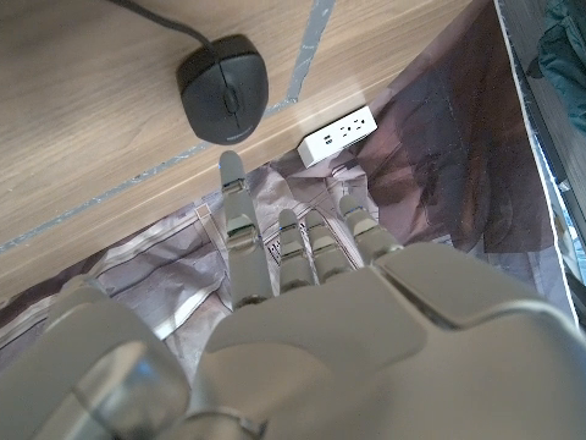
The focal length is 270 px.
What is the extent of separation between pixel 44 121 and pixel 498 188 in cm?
68.0

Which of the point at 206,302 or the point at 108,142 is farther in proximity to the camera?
the point at 206,302

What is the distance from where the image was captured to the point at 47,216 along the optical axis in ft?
0.786

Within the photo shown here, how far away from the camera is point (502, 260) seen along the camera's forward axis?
0.582 metres

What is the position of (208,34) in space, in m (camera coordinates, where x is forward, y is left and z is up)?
(0.141, 0.045, 0.088)

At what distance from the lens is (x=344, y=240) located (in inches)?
22.38

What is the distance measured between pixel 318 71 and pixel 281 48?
3.21 inches

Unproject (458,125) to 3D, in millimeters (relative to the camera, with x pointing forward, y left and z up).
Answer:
(599, -338, 179)

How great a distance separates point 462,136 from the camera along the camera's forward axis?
59.9 cm

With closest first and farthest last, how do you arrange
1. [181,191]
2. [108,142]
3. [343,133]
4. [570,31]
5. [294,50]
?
[108,142] < [294,50] < [181,191] < [343,133] < [570,31]

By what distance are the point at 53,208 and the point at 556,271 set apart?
29.41 inches

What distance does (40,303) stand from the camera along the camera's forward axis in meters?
0.478

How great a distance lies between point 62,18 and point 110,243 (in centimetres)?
49.7

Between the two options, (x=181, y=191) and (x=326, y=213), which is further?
(x=326, y=213)

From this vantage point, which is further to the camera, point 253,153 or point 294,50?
point 253,153

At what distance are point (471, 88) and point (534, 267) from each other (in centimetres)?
32.8

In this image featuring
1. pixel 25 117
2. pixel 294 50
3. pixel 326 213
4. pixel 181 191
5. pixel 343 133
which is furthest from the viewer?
pixel 326 213

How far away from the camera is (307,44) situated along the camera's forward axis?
207mm

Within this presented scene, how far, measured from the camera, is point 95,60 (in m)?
0.117

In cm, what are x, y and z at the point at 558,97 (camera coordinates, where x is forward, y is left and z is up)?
(132.6, -116.5, 49.7)

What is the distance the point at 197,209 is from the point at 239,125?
0.401 meters

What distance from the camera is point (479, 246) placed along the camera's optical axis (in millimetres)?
607

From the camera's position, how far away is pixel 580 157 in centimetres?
137.9
